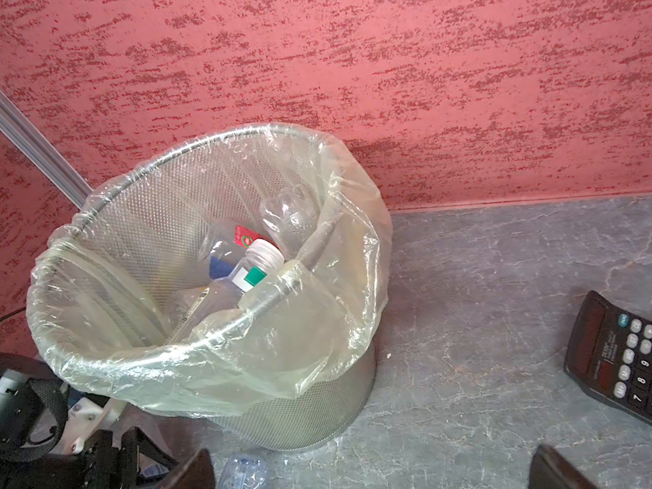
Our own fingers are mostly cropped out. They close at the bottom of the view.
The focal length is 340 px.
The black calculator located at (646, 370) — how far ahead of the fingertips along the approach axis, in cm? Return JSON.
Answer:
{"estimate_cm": 24.2}
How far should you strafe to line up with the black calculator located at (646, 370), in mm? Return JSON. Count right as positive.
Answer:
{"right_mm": 313}
